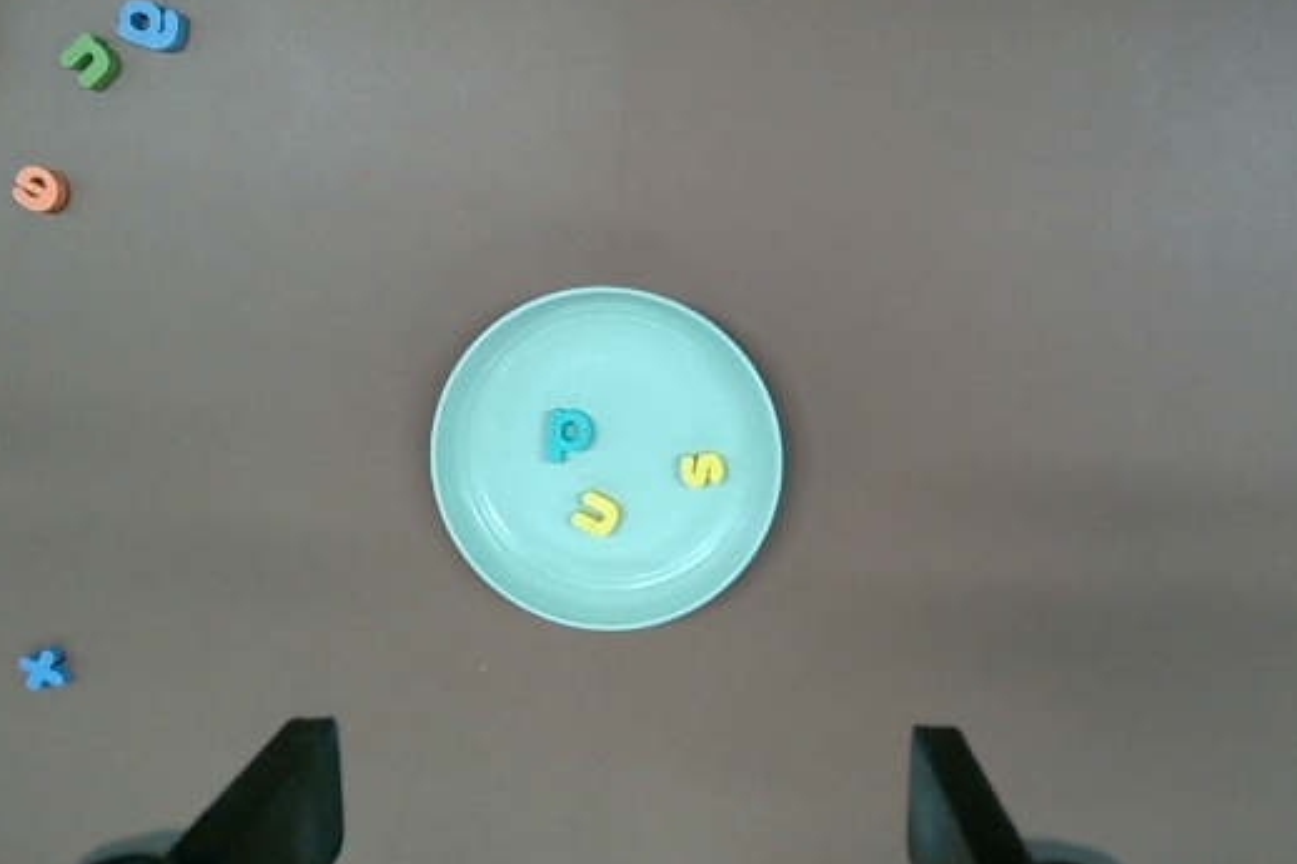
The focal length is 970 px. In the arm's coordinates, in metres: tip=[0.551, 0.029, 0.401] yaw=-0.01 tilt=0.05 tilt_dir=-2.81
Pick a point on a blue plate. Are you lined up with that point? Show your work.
Blue plate: at (667, 389)
Where the gripper would land: (706, 406)
Gap right in the image ~ -0.022 m
Gap up in the image ~ 0.010 m
Image right, in the arm's axes = (cos(yaw), sin(yaw)) = (cos(-0.01), sin(-0.01)) = (1.000, -0.010)
Image up, in the arm's axes = (-sin(yaw), cos(yaw)) = (0.010, 1.000)
Move = gap right * image right + gap up * image up = -0.022 * (1.000, -0.010) + 0.010 * (0.010, 1.000) = (-0.022, 0.010) m
Target = tip + move = (0.551, 0.029) + (-0.022, 0.010) = (0.529, 0.039) m
Distance to move = sqrt((-0.022)**2 + 0.010**2) = 0.024 m
Lined up (within 0.02 m)? 0.024 >= 0.02, so no
